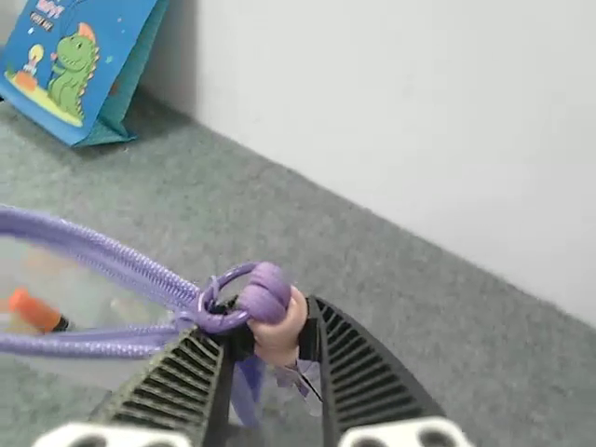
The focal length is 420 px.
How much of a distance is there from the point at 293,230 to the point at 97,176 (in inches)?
9.36

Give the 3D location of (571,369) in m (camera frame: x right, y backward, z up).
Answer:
(0.234, -0.355, -0.126)

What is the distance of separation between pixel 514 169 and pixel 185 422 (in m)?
0.403

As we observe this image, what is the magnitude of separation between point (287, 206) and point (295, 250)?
6.6cm

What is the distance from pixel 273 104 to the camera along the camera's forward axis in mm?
508

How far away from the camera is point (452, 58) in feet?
1.248

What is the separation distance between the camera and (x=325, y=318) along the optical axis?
0.393 ft

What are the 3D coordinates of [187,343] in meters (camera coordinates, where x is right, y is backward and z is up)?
(-0.026, -0.106, -0.031)

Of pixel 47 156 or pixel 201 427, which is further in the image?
pixel 47 156

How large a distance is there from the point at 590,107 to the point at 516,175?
0.083 m

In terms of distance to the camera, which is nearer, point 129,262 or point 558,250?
point 129,262

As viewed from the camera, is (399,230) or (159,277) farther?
(399,230)

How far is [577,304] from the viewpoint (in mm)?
423

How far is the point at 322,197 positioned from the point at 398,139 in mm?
107

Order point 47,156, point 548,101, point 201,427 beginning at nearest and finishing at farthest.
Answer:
1. point 201,427
2. point 548,101
3. point 47,156

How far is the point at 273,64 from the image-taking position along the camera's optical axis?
47.7cm

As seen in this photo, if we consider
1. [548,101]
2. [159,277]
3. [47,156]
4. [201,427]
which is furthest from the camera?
[47,156]

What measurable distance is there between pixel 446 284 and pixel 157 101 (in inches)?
18.46

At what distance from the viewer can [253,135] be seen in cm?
55.3

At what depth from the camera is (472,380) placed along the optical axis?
1.123 ft

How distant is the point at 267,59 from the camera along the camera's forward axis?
1.565 ft

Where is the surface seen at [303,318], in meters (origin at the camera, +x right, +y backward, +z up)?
(0.003, -0.121, -0.028)

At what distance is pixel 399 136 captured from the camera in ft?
1.462
